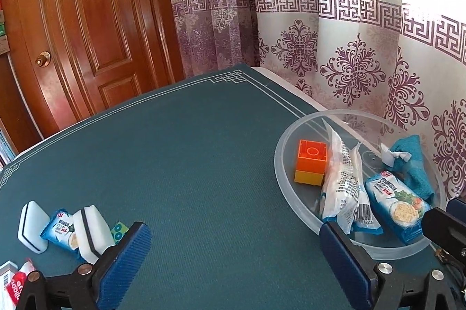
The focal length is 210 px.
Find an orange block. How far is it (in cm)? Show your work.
Location: (310, 161)
Edges: (297, 154), (327, 159)
Span in pixels = √((327 − 297)² + (159 − 154)²) = 30 px
Real span ≈ 3.2 cm
Depth = focal length × real span ÷ span in pixels = 210 × 3.2 ÷ 30 = 22.4 cm
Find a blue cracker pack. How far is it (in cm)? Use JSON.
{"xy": [397, 208], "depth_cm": 15.9}
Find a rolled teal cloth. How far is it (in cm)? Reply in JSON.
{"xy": [411, 167], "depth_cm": 19.4}
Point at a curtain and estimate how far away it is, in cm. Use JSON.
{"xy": [408, 65], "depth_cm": 19.4}
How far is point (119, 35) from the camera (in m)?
0.694
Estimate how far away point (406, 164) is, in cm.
20.2
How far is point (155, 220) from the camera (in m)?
0.223
